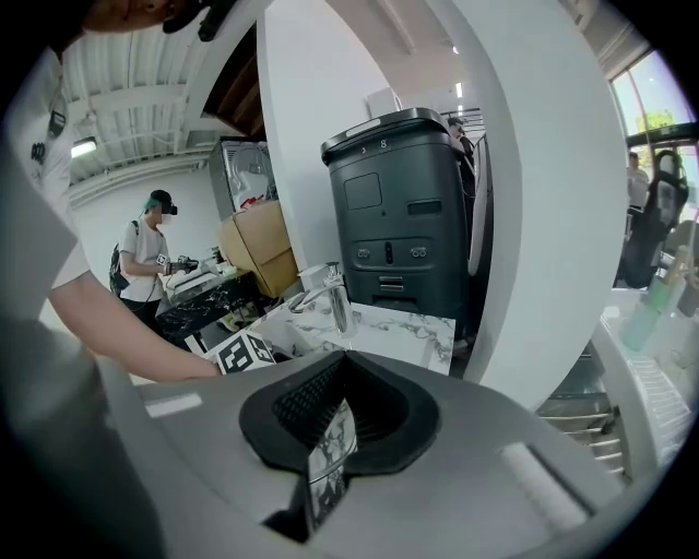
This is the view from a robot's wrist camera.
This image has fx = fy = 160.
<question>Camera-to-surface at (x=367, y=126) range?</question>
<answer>427mm</answer>
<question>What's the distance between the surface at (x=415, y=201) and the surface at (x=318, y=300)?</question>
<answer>456mm</answer>
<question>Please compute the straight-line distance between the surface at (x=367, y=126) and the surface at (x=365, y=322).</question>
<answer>597mm</answer>
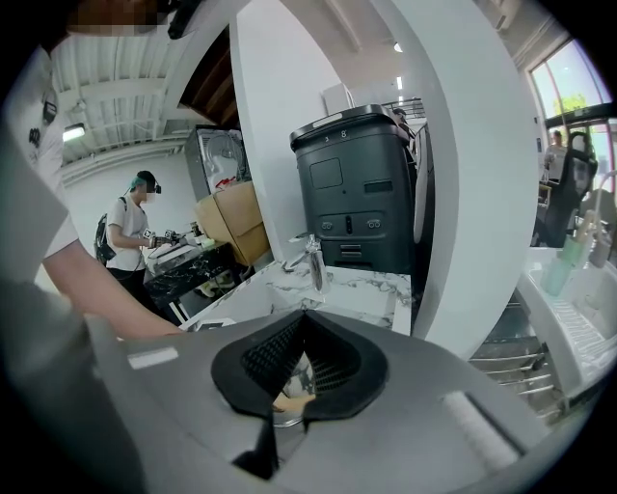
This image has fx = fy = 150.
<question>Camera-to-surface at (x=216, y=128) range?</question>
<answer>1207mm</answer>
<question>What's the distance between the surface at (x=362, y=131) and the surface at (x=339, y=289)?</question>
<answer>604mm</answer>
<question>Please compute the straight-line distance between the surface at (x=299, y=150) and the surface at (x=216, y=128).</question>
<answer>1349mm</answer>
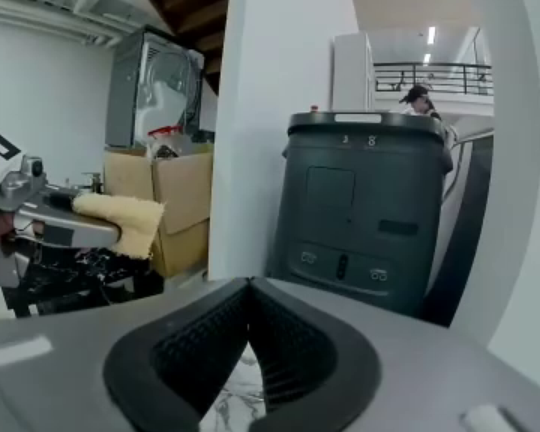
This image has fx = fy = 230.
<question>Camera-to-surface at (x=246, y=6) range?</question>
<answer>620mm</answer>
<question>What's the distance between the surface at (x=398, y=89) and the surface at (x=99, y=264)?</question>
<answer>6162mm</answer>
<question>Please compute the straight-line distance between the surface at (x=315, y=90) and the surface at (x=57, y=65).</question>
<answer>3215mm</answer>
